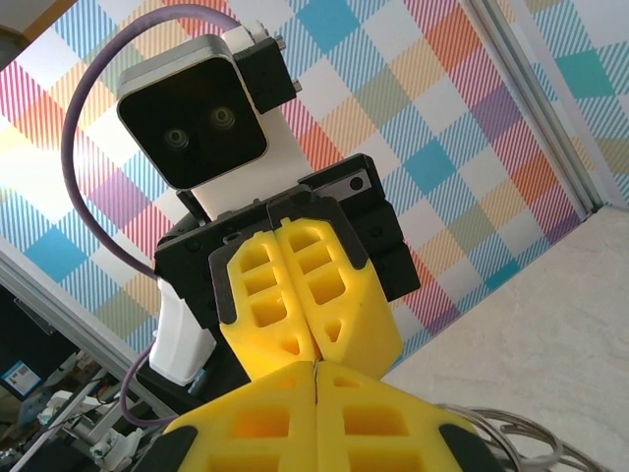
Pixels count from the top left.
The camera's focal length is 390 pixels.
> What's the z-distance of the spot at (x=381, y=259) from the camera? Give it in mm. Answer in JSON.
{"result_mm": 175}
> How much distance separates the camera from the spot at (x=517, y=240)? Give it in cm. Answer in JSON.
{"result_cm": 88.1}
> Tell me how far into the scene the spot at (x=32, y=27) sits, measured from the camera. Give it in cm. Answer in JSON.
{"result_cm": 240.9}
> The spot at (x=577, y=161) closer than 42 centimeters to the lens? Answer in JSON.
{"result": false}
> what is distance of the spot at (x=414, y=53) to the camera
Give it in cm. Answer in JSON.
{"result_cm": 74.2}
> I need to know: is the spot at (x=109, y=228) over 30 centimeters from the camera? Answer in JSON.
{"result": true}
